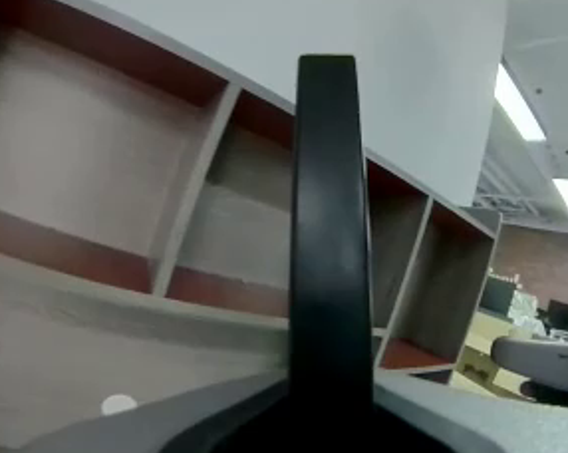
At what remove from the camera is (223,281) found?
0.394 metres

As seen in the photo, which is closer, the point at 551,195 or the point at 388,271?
the point at 388,271

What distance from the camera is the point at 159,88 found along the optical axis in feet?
1.113

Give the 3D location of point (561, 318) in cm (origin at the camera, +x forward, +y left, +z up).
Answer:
(330.0, -412.2, -143.8)

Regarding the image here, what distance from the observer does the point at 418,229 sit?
1.316 feet

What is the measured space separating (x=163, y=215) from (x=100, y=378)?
0.251 m

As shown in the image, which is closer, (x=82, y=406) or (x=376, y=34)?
(x=82, y=406)

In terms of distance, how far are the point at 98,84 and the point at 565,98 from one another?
319.4 centimetres

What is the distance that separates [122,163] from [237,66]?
19.8cm

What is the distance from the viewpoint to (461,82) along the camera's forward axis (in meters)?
0.607

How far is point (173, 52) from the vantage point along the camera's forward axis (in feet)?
0.768

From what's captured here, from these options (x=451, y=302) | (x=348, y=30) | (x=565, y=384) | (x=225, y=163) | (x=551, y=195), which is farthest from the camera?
(x=551, y=195)

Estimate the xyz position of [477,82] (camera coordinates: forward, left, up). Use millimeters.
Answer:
(639, -498, 382)

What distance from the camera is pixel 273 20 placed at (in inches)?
15.54

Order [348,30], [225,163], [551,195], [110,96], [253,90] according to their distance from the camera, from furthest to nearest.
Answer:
[551,195] → [348,30] → [225,163] → [110,96] → [253,90]

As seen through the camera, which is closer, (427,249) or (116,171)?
(116,171)

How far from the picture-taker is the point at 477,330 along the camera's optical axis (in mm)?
1954

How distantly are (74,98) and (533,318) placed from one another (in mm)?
3581

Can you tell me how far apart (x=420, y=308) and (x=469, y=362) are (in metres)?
1.846

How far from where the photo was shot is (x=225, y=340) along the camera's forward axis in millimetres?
437

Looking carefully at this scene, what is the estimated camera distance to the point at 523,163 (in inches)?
127.19

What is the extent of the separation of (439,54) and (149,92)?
59.8 cm

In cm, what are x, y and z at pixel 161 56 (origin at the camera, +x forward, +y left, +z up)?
(25.0, 11.6, 15.6)
